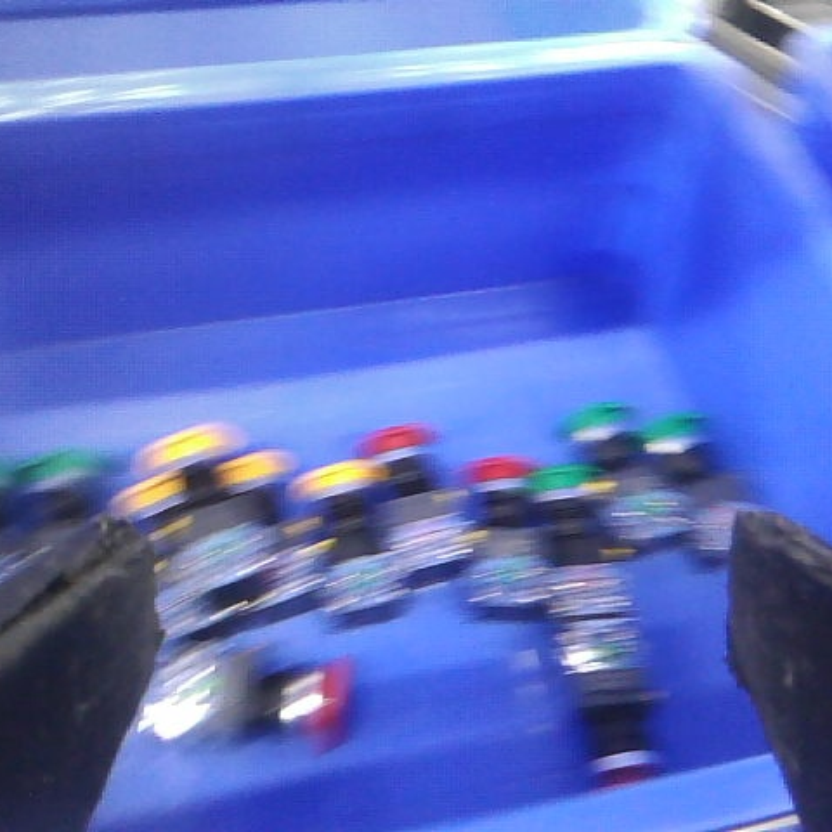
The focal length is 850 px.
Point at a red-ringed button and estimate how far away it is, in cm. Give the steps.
Pixel: (399, 437)
Edge pixels: (360, 446), (431, 430)
Apparent size = sqrt((431 - 360)^2 + (446 - 430)^2) = 73 px
Real size: about 3.8 cm
Depth = focal length * real size / apparent size = 850 * 3.8 / 73 = 44.2 cm
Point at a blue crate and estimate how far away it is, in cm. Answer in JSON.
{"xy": [475, 241], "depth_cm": 48.7}
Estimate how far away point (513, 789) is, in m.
0.38
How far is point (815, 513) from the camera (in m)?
0.39
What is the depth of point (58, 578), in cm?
8.9
